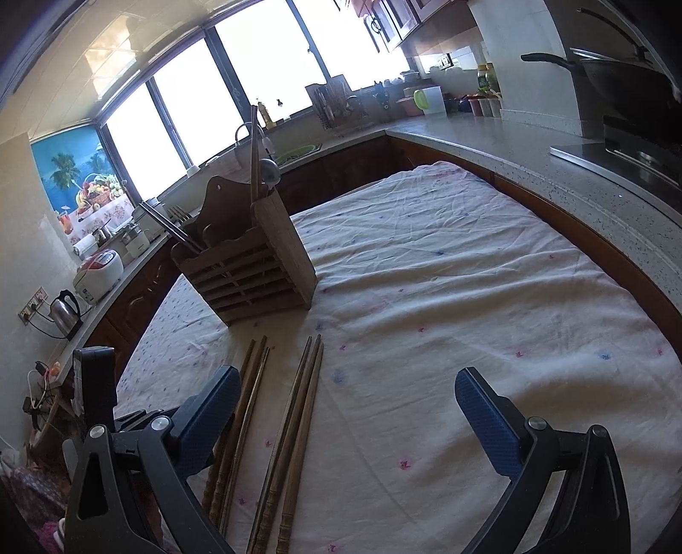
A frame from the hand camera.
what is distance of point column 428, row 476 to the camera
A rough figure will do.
13 cm.
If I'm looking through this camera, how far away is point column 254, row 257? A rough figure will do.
27 cm.
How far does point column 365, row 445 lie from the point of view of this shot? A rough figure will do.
16 cm.
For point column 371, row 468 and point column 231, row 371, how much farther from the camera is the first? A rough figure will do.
5 cm.
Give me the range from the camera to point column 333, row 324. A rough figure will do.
27 cm.
